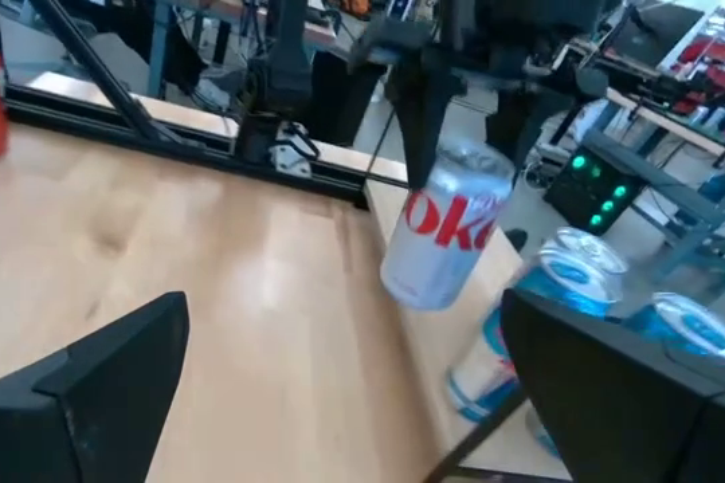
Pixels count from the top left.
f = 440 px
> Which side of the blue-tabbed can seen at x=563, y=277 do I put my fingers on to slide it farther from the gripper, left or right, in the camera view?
left
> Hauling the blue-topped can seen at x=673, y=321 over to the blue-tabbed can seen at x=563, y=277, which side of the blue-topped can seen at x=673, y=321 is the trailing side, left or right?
right
